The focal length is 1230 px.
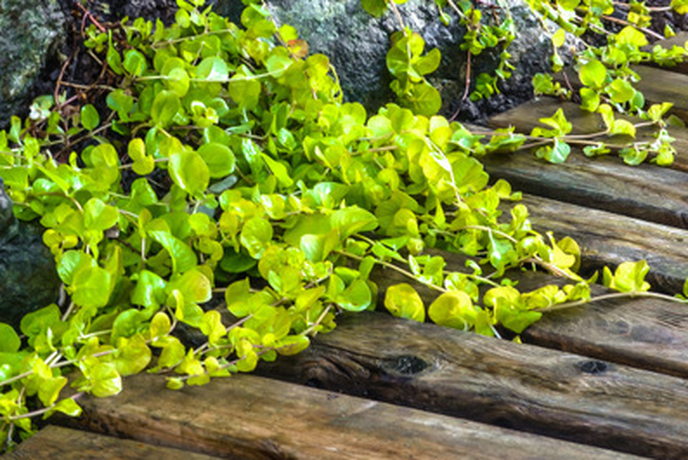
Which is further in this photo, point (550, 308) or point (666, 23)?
point (666, 23)

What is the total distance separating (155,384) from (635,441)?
0.67 metres

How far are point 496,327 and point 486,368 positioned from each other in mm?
176

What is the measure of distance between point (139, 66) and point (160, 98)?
13 centimetres

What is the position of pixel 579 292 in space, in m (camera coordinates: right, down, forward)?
(0.37, 0.10, 1.92)

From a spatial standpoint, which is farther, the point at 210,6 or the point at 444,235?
the point at 210,6

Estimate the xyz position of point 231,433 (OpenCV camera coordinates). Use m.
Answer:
(-0.15, 0.26, 1.65)

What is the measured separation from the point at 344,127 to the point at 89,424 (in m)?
0.72

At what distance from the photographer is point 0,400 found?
1.63 metres

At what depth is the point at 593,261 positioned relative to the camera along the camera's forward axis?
2073mm

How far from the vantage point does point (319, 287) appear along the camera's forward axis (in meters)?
1.88

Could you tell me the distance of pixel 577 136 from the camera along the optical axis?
251cm

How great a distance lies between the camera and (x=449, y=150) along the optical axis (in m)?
2.34

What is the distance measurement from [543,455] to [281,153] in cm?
85

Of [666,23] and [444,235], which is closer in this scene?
[444,235]

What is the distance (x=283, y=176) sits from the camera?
6.86 ft

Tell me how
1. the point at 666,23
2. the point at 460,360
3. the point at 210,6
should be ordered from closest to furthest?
the point at 460,360 < the point at 210,6 < the point at 666,23

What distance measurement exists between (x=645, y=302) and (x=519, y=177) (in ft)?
1.60

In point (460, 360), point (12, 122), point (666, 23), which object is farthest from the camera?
point (666, 23)

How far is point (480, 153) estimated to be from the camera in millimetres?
2425

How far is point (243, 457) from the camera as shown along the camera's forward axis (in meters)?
1.62

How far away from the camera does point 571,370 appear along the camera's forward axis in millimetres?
1779

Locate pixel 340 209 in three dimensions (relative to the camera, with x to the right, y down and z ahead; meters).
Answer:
(0.00, -0.03, 1.95)
